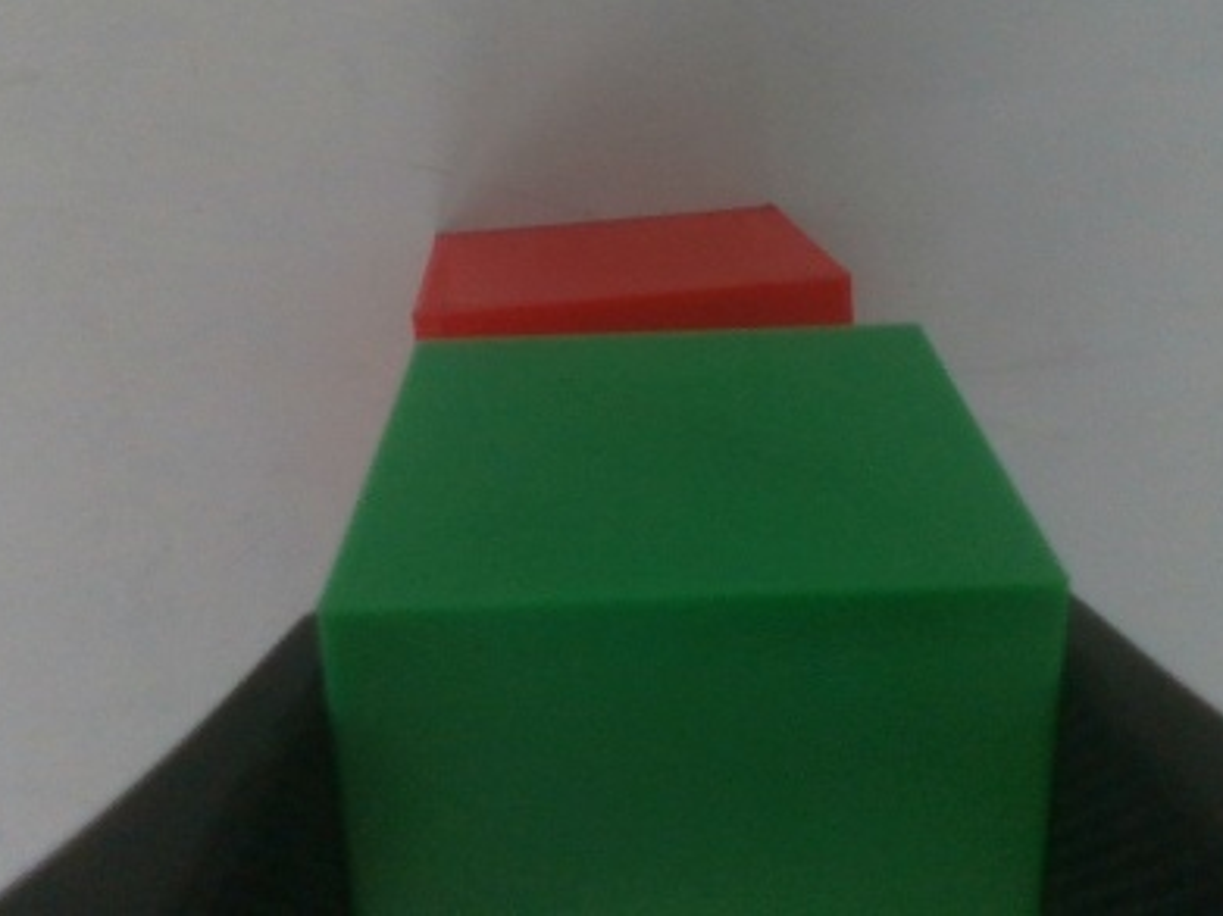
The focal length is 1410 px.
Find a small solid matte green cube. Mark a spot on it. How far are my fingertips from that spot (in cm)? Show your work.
Where the fingertips would meet: at (716, 700), depth: about 11.9 cm
Small solid matte green cube: at (689, 620), depth: about 9.4 cm
Ahead = object depth - fingertip depth = 9.4 - 11.9 = -2.5 cm
Right of the fingertips: about -0.3 cm
Down from the fingertips: about -1.1 cm
Straight-line distance = sqrt(ahead^2 + right^2 + down^2) = sqrt((-2.5)^2 + (-0.3)^2 + (-1.1)^2) = 2.7 cm
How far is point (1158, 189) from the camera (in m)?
0.197
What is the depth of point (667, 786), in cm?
9.7
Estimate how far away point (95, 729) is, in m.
0.200
